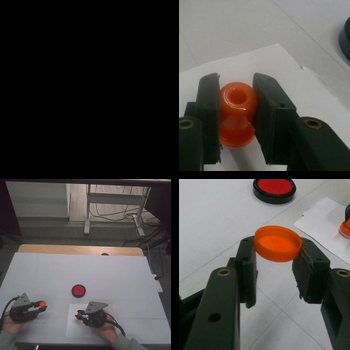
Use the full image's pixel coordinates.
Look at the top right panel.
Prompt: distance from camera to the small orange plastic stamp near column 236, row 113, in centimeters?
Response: That's 8.7 cm.

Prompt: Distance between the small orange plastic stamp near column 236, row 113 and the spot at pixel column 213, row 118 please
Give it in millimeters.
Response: approx 19 mm

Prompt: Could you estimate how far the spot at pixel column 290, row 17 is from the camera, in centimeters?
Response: About 18.6 cm.

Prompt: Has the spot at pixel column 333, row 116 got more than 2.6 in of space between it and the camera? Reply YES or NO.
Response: YES.

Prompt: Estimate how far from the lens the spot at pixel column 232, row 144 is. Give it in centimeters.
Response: Around 9.8 cm.

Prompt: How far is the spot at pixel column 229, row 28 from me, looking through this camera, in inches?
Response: The depth is 6.6 in.

